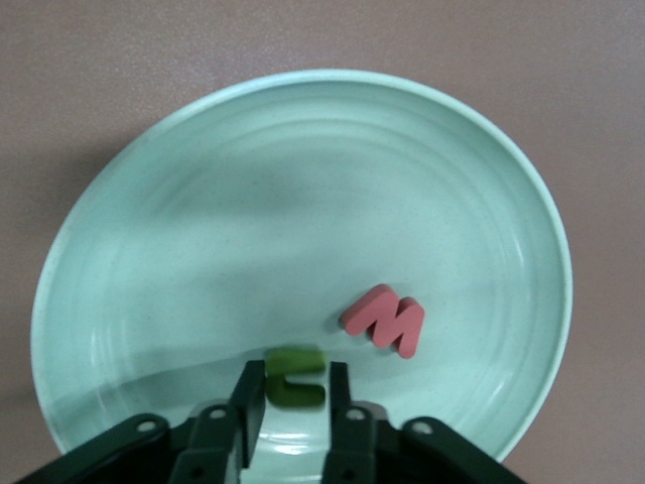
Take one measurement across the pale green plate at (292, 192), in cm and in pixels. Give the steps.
Actual size ~ 18.3 cm
Edges: (49, 257), (570, 267)
Size in pixels = sqrt((570 - 49)**2 + (267 - 257)**2) = 521 px
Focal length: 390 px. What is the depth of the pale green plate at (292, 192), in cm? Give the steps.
Depth = focal length * actual size / size in pixels = 390 * 18.3 / 521 = 13.7 cm
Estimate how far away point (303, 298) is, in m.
0.160
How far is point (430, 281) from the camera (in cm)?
16.7
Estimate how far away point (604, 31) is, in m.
0.157
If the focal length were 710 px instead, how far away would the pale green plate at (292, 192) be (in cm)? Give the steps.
Depth = focal length * actual size / size in pixels = 710 * 18.3 / 521 = 24.9 cm
